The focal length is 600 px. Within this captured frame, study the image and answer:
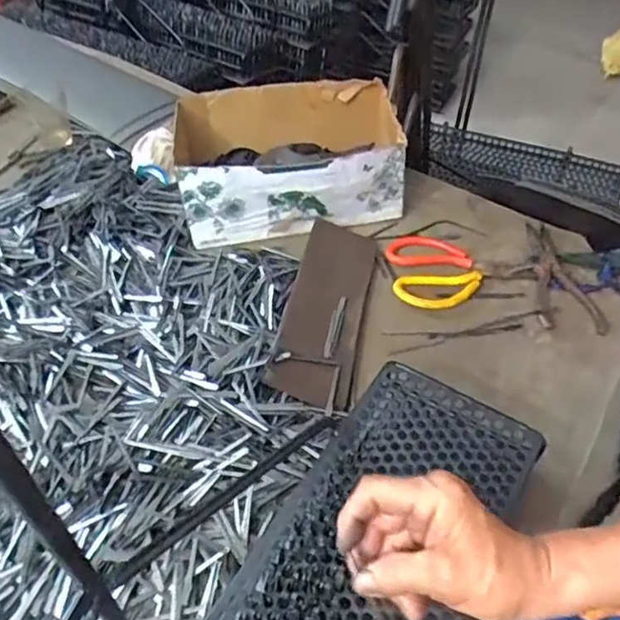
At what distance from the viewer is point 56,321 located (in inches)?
26.14

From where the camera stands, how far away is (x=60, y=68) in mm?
1140

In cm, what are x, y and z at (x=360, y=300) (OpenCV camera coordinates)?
(5.7, -1.0, 67.5)

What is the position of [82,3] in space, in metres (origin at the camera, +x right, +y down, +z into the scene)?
(-0.536, -0.720, 1.419)

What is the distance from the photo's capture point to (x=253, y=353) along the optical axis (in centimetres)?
60.9

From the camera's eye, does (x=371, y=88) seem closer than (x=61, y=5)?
Yes

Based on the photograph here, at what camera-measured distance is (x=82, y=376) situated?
620 millimetres

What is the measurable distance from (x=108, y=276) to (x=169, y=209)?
133 mm

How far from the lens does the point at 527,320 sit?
65.7 cm

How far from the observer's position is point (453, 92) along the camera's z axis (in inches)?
83.00

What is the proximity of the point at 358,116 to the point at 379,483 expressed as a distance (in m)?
0.647

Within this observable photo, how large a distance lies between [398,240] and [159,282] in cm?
29.7

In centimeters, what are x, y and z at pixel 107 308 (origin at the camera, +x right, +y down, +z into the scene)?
(-23.2, -0.2, 68.5)

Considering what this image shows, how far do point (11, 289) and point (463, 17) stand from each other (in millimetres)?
1871

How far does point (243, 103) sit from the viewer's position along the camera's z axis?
0.831 meters

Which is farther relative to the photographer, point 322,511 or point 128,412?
point 128,412

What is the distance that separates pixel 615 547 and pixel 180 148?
68.7cm

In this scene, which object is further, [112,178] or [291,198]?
[112,178]

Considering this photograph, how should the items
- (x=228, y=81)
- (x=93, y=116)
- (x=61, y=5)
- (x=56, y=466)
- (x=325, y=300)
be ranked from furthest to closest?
(x=61, y=5) > (x=228, y=81) > (x=93, y=116) > (x=325, y=300) > (x=56, y=466)

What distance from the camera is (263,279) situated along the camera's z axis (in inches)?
28.00

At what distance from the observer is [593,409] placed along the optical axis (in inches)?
22.41

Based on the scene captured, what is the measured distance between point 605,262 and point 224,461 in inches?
19.78

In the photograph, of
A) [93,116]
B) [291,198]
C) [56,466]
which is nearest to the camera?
[56,466]
